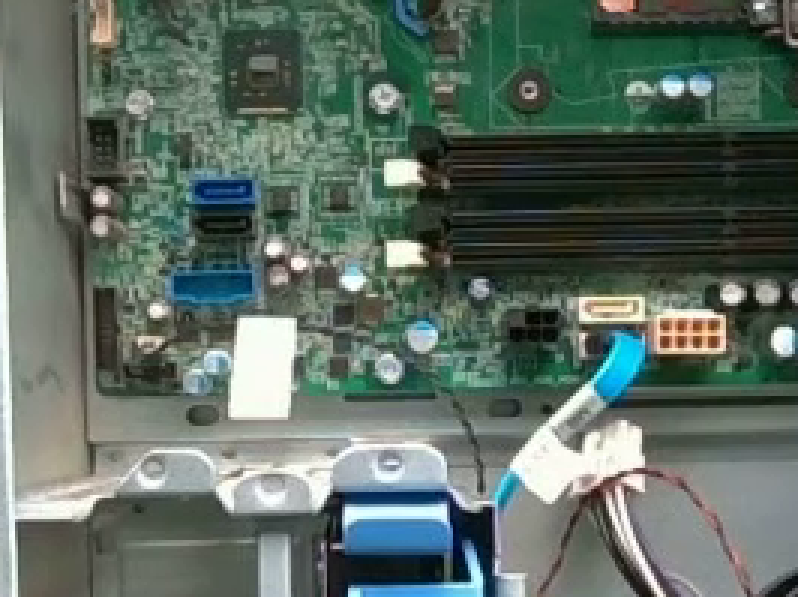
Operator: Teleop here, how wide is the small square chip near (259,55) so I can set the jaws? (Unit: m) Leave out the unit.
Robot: 0.021
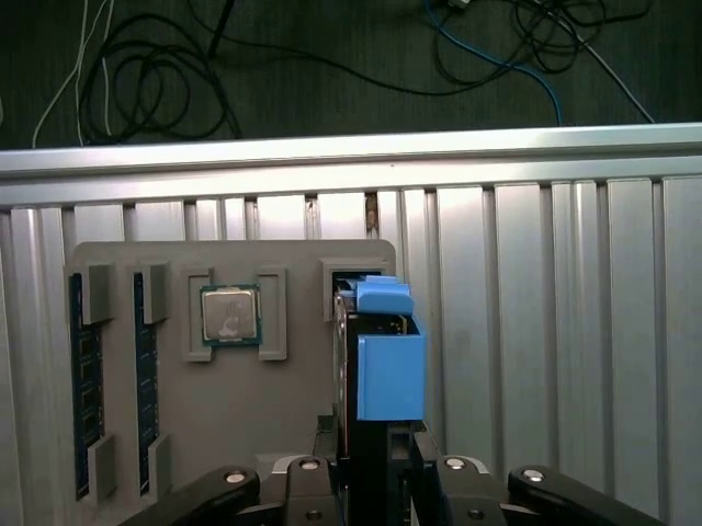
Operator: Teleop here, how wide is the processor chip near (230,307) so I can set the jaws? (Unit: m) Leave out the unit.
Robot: 0.035
